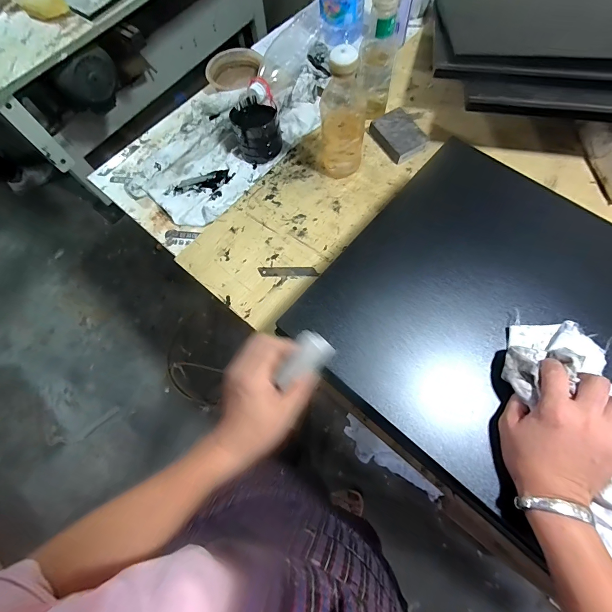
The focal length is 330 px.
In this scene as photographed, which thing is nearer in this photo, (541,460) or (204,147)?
(541,460)

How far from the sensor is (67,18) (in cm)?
82.0

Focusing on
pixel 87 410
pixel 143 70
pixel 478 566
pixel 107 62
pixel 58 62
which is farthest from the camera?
pixel 87 410

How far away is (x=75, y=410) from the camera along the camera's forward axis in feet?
5.023

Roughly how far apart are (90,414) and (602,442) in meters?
1.830

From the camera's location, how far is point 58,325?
1562 mm

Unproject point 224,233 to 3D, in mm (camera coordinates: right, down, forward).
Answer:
(-148, -132, 596)

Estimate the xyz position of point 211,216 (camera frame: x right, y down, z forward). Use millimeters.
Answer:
(-176, -166, 610)

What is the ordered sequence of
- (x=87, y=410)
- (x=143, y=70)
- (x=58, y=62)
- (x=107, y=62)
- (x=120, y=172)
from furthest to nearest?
(x=87, y=410), (x=143, y=70), (x=107, y=62), (x=58, y=62), (x=120, y=172)

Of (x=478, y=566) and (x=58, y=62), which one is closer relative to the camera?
(x=58, y=62)

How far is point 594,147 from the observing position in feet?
1.943

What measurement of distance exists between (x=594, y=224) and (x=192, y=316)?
1472mm

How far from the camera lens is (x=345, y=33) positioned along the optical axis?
2.483 ft

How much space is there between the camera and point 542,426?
300 mm

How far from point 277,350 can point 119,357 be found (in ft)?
4.904

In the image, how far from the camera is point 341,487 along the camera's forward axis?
1258mm

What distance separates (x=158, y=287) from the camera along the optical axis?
1591mm

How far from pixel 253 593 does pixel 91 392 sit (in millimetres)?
1639

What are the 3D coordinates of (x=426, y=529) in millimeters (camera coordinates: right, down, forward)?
(435, 807, 1186)

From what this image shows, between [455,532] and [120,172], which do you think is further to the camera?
[455,532]

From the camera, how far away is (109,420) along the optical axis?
4.827 feet

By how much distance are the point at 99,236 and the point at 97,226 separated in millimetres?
153

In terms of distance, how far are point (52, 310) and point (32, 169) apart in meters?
0.830
